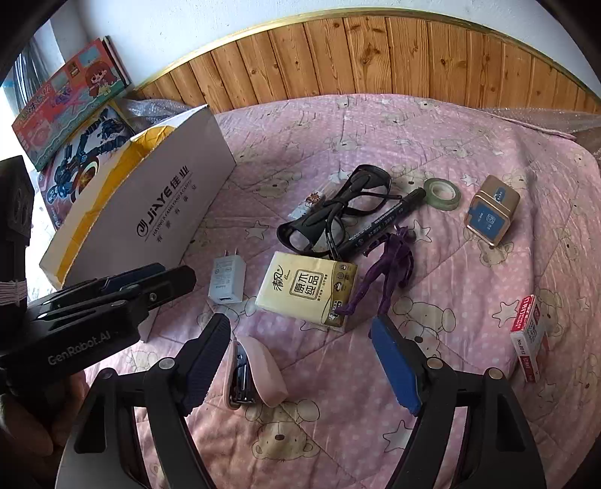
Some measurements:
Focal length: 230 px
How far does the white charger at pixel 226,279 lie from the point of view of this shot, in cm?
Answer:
Maybe 21 centimetres.
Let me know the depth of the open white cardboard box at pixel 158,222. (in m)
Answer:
The camera is 0.22 metres from the open white cardboard box at pixel 158,222.
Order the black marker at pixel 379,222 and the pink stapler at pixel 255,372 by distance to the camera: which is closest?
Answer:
The pink stapler is nearer.
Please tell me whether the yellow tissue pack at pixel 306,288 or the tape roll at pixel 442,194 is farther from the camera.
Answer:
The tape roll is the farther one.
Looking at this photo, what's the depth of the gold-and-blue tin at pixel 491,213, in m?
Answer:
About 0.16 metres from the camera.
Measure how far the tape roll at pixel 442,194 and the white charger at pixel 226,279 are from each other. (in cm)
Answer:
About 25 centimetres, straight-line.
